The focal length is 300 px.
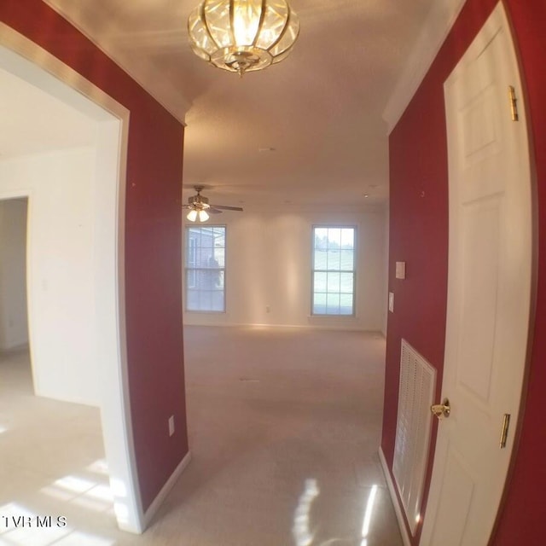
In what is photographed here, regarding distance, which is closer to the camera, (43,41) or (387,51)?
(43,41)

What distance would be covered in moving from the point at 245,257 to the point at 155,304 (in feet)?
15.6

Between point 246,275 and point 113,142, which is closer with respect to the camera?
point 113,142

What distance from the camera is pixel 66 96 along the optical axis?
125cm

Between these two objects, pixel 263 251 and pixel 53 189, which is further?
pixel 263 251

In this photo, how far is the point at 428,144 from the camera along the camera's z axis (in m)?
1.40

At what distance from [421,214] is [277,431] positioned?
6.84 ft

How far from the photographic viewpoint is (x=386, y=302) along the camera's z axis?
20.1 ft

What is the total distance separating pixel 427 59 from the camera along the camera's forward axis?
1.38m

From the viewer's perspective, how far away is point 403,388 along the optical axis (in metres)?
1.73

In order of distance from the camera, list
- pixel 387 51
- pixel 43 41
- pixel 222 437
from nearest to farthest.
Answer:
pixel 43 41 → pixel 387 51 → pixel 222 437

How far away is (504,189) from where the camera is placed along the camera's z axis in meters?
0.81

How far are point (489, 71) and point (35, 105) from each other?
2.46m

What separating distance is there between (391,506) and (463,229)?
1.69m

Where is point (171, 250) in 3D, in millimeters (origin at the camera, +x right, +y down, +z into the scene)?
(-660, -148, 1958)

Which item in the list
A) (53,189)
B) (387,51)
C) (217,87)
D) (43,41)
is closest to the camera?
(43,41)

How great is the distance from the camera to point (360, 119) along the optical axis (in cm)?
219

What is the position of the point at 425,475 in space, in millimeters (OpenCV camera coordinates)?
(674, 897, 1328)

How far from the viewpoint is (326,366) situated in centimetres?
419

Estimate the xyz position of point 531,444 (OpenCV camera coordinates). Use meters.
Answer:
(0.62, 0.41, 0.73)

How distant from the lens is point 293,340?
5469mm

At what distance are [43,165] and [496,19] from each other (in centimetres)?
370

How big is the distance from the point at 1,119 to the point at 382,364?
471cm
